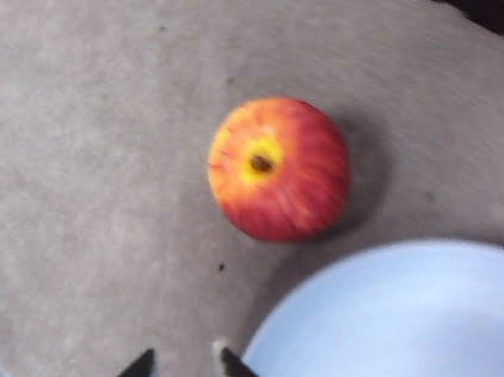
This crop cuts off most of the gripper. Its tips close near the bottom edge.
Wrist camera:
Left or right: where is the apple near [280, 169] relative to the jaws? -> right
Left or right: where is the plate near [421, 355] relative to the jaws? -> right
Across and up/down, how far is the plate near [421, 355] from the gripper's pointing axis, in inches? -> 4.6in right, 2.8in down
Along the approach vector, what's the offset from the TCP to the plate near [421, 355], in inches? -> 4.7in
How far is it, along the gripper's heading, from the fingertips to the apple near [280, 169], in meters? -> 0.141m
